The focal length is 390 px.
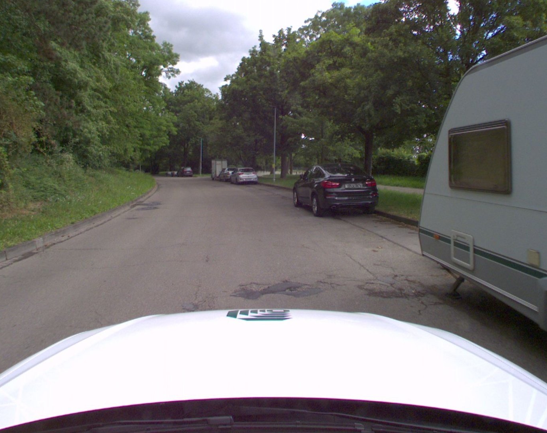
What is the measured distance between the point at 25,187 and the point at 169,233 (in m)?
4.34

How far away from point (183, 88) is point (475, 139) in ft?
234

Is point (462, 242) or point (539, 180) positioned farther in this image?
point (462, 242)

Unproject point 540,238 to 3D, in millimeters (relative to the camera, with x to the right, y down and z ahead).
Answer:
(1992, 139, 3059)

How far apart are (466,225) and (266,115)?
33.4m

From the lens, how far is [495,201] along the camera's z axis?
3514mm

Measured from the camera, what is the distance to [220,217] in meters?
12.0

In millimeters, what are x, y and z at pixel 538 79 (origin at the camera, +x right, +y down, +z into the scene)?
(1973, -1023, 2887)

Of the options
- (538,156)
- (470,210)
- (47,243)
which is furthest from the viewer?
(47,243)

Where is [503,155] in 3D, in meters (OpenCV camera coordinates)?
(1.91, -0.52, 3.28)

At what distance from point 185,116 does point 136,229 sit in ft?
175

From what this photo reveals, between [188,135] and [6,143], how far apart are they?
176 feet

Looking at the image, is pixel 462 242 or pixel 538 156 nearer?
pixel 538 156

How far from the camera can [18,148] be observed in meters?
8.88

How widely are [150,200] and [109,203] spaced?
503 centimetres

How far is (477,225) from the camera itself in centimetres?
385

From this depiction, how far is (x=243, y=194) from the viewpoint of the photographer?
22.1 metres

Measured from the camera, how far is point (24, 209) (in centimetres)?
979

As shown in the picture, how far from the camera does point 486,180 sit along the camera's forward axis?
3662 millimetres

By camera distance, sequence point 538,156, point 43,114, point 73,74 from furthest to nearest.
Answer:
point 73,74, point 43,114, point 538,156

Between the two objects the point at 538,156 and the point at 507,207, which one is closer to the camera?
the point at 538,156

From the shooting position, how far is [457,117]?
401 cm

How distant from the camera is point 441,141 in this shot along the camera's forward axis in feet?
14.4
